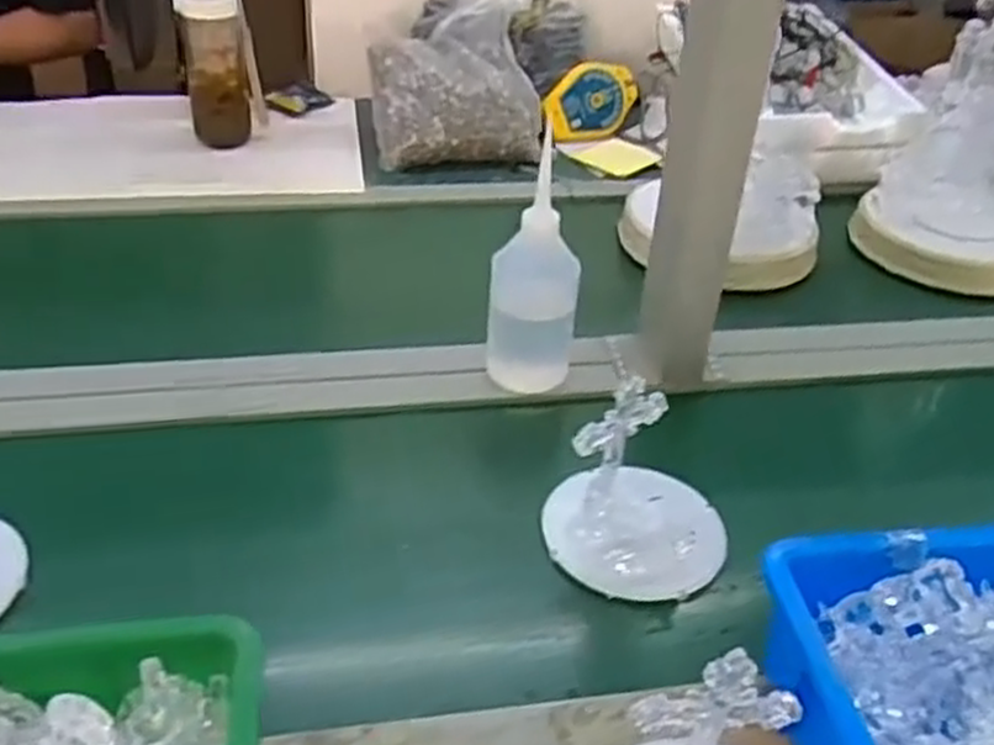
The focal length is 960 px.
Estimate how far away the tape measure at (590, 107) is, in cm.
133.2
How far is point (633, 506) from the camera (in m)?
0.619
